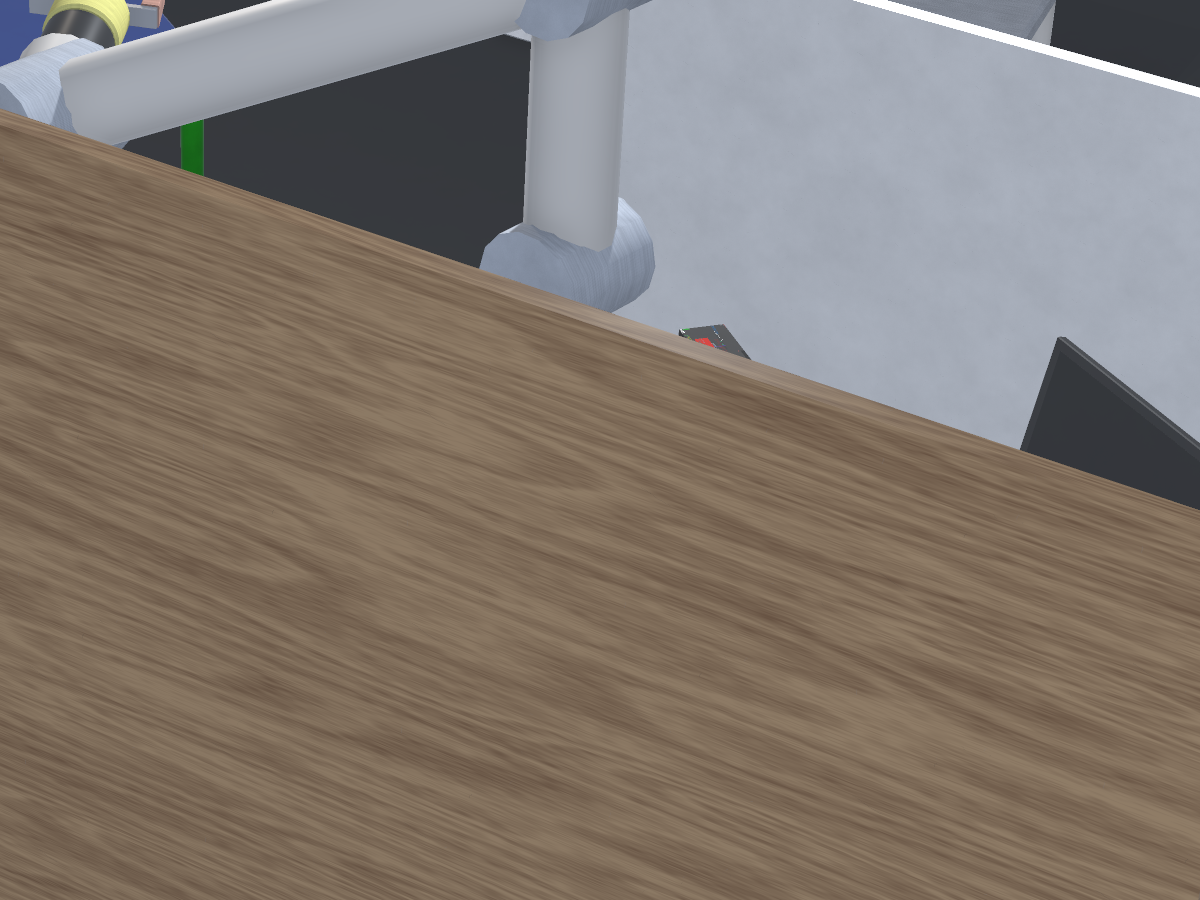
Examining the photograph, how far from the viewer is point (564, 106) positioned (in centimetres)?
278.5

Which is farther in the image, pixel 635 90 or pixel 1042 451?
pixel 635 90

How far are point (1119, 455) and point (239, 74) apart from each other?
0.779 metres

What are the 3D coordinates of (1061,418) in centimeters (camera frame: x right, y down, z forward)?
(37.8, -2.6, 279.7)

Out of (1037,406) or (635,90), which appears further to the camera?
(635,90)

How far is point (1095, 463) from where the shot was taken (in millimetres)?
2761

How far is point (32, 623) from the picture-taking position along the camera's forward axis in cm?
247.9

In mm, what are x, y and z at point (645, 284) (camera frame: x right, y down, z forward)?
(39, -141, 2918)

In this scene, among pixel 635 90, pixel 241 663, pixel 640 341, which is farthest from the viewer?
pixel 635 90

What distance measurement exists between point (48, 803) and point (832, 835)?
685 millimetres

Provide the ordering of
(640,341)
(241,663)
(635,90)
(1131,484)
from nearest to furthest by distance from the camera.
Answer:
(640,341), (241,663), (1131,484), (635,90)

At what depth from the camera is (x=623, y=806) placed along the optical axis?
7.369 ft

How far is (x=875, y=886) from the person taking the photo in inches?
85.04

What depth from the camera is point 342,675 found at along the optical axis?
2333 millimetres

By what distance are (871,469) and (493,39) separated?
3426 millimetres

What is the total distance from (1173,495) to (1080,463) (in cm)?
11.5

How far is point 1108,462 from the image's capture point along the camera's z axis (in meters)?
2.747

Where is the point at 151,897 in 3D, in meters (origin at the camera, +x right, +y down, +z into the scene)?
(-0.333, 0.333, 2.539)

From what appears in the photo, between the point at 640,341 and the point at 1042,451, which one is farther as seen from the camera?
the point at 1042,451

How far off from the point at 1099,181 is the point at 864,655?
120.6 centimetres

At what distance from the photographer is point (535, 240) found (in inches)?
111.62

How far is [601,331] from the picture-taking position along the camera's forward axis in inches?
82.20

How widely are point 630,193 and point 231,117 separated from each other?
5.603 feet
